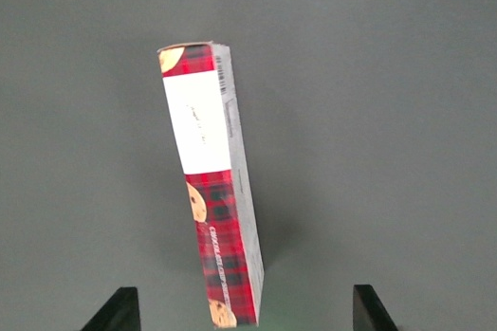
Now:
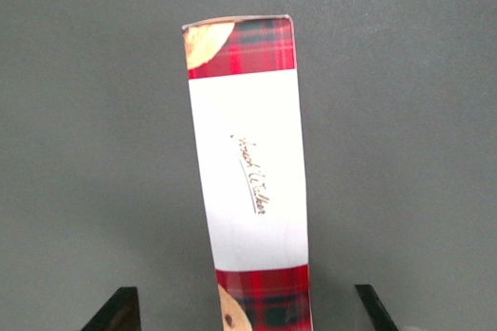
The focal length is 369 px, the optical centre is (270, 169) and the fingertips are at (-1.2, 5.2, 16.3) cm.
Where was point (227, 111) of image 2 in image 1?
[182, 95]
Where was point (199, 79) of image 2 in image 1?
[168, 77]
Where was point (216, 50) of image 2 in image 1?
[176, 62]
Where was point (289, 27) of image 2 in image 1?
[210, 49]
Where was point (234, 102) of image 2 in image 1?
[186, 90]
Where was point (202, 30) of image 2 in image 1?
[167, 52]
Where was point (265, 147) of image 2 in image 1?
[203, 113]
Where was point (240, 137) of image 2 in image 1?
[191, 105]
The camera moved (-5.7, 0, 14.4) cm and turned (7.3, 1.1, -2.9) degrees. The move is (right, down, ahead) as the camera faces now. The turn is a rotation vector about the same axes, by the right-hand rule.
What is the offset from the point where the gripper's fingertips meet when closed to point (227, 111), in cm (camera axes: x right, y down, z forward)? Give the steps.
Same point in image 1: (182, 95)
Lens distortion: small
Without the rotation = (182, 95) rotated by (-7.3, -1.1, 2.9) degrees = (179, 138)
Disparity in x = 179 - 227 = -48 px
Pixels from centre = 179 - 270 = -91 px
Depth = (focal length × move right - pixels from centre × move ahead) / disparity = (369 × (-5.7) - (-91) × 14.4) / (-48) = (-2103.3 - (-1310.4)) / (-48) = -792.9 / (-48) = 16.5 cm
Right of the camera = (x - centre x) × depth / focal length = (227 - 270) × 16.5 / 369 = -1.9 cm
Down from the camera = (y - centre y) × depth / focal length = (111 - 169) × 16.5 / 369 = -2.6 cm
Offset = (right, down, depth) - fingertips = (-1.9, -2.6, 16.5) - (-1.2, 5.2, 16.3) = (-0.7, -7.8, 0.2) cm
Would closing now pinch that exact spot? no
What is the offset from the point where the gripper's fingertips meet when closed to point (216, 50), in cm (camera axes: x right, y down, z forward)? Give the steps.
Same point in image 1: (176, 62)
Lens distortion: small
Without the rotation = (176, 62) rotated by (-7.3, -1.1, 2.9) degrees = (175, 106)
Disparity in y = 106 - 50 = 56 px
Pixels from centre = 106 - 169 = -63 px
Depth = (focal length × move down - pixels from centre × move ahead) / disparity = (369 × 0 - (-63) × 14.4) / 56 = (0 - (-907.2)) / 56 = 907.2 / 56 = 16.2 cm
Right of the camera = (x - centre x) × depth / focal length = (216 - 270) × 16.2 / 369 = -2.4 cm
Down from the camera = (y - centre y) × depth / focal length = (50 - 169) × 16.2 / 369 = -5.2 cm
Offset = (right, down, depth) - fingertips = (-2.4, -5.2, 16.2) - (-1.2, 5.2, 16.3) = (-1.2, -10.4, -0.1) cm
Would closing now pinch that exact spot? no
